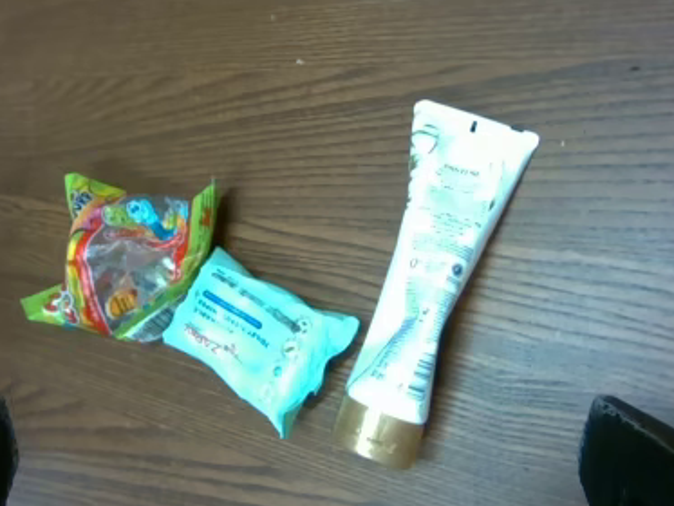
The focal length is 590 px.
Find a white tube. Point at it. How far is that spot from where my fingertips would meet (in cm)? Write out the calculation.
Where the fingertips would meet: pixel (293, 427), depth ≈ 9.5 cm
White tube: pixel (470, 152), depth ≈ 34.4 cm
Ahead = object depth - fingertip depth = 34.4 - 9.5 = 24.9 cm
Right of the fingertips ≈ 10.4 cm
Down from the fingertips ≈ -7.0 cm
Total distance = √(ahead² + right² + down²) = √(24.9² + 10.4² + (-7.0)²) = 27.9 cm
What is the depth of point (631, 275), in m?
0.32
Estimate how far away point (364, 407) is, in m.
0.32
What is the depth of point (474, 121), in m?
0.36
